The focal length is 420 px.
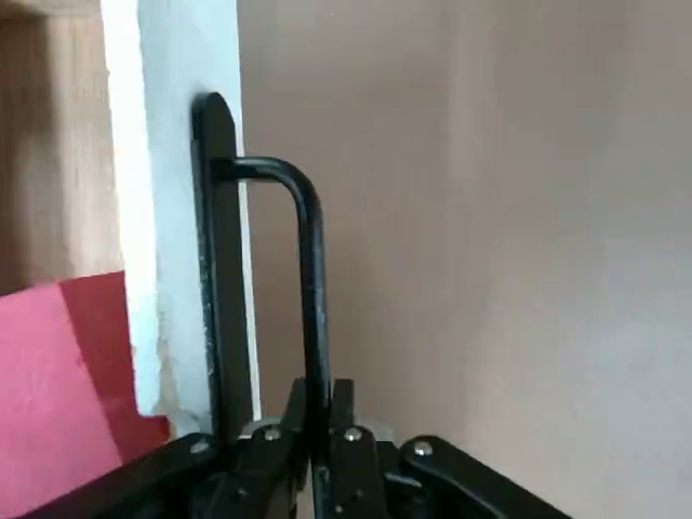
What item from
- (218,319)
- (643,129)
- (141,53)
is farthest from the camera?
(643,129)

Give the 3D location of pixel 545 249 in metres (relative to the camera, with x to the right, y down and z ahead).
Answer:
(0.138, -0.011, 0.291)

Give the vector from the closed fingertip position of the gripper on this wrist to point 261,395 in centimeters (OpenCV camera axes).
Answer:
(-5.5, 4.4, 14.8)

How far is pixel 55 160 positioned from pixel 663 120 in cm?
38.5

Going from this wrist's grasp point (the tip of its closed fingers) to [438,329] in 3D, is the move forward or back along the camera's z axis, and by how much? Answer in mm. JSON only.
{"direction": "forward", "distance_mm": 142}

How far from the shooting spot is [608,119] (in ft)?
0.923

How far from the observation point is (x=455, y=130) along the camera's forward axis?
286mm

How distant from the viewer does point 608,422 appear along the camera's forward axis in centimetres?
30.0

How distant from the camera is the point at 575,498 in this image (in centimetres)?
30.6

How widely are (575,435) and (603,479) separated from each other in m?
0.040

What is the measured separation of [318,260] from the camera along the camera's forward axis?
0.124 m

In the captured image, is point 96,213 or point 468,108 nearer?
point 96,213

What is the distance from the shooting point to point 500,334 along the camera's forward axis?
0.298 m

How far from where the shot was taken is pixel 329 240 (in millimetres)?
295

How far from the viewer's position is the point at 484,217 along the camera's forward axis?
0.291 metres

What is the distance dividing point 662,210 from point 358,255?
0.693 ft

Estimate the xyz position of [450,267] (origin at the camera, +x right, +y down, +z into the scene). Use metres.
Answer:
(0.072, 0.001, 0.295)

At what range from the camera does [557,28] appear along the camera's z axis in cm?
27.7

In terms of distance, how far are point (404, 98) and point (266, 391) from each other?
0.228 metres

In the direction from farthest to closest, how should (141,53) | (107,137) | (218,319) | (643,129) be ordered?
(643,129)
(107,137)
(218,319)
(141,53)

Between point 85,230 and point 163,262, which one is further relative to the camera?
point 85,230

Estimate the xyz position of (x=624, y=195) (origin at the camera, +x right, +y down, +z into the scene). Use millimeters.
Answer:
(190, -48, 286)

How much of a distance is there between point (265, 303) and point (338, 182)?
3.93 inches

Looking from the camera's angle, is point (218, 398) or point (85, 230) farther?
point (85, 230)

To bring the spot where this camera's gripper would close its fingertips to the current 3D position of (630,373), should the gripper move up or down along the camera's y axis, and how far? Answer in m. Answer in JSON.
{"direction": "down", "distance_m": 0.027}

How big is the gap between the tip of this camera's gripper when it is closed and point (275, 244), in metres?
0.160

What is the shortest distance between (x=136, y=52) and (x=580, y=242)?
11.22 inches
